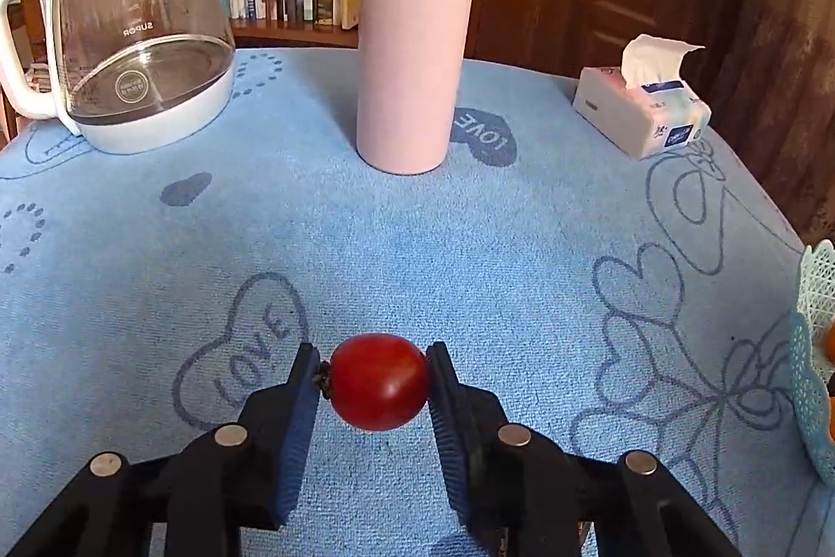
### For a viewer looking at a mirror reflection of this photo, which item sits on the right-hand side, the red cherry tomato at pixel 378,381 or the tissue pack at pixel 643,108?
the red cherry tomato

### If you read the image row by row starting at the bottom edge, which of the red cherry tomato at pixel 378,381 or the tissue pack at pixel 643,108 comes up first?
the red cherry tomato

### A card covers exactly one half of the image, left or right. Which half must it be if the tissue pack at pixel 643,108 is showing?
left

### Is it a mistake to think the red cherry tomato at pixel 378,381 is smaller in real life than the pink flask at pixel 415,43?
no

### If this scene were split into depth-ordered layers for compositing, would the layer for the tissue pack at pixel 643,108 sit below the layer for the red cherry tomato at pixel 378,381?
yes

